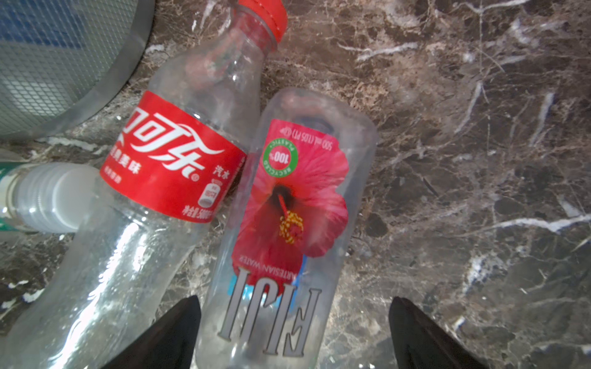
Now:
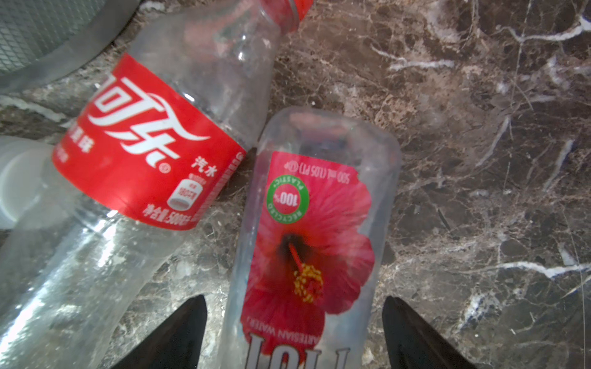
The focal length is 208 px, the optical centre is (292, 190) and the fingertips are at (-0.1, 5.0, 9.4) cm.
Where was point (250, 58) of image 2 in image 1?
[241, 78]
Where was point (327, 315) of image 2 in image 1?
[305, 257]
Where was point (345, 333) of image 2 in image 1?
[319, 276]
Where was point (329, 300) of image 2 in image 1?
[307, 244]
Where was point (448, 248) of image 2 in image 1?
[440, 214]
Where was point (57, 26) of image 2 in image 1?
[86, 76]
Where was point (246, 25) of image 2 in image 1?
[234, 52]
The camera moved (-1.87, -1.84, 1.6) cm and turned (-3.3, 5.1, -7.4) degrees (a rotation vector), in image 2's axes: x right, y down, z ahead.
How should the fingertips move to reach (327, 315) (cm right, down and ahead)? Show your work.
Match in image 1: (305, 257)
Lens distortion: small
Without the rotation = (305, 257) rotated by (3.3, -5.1, 7.4) degrees = (279, 244)
Disparity in y = 244 - 315 = -71 px
Pixels from centre = 244 - 190 = 54 px
Depth = (focal length * move down - pixels from centre * move ahead) / disparity = (208 * (-1.84) - 54 * 1.6) / (-71) = (-382.72 - 86.4) / (-71) = -469.12 / (-71) = 6.6 cm
Right of the camera ≈ 1.1 cm
Down from the camera ≈ 3.7 cm
Offset = (right, down, depth) - fingertips = (1.1, 3.7, 6.6) - (-0.1, 5.0, 9.4) = (1.2, -1.3, -2.8) cm
Is that point where the fingertips would close? no
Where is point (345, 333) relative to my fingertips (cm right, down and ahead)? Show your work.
Match in image 1: (319, 276)
Lens distortion: small
Without the rotation = (319, 276) rotated by (3.3, -5.1, 7.4) degrees = (290, 263)
Disparity in y = 263 - 333 = -70 px
Pixels from centre = 263 - 190 = 73 px
Depth = (focal length * move down - pixels from centre * move ahead) / disparity = (208 * (-1.84) - 73 * 1.6) / (-70) = (-382.72 - 116.8) / (-70) = -499.52 / (-70) = 7.1 cm
Right of the camera ≈ 1.8 cm
Down from the camera ≈ 4.6 cm
Offset = (right, down, depth) - fingertips = (1.8, 4.6, 7.1) - (-0.1, 5.0, 9.4) = (1.9, -0.4, -2.3) cm
Is that point where the fingertips would close? maybe
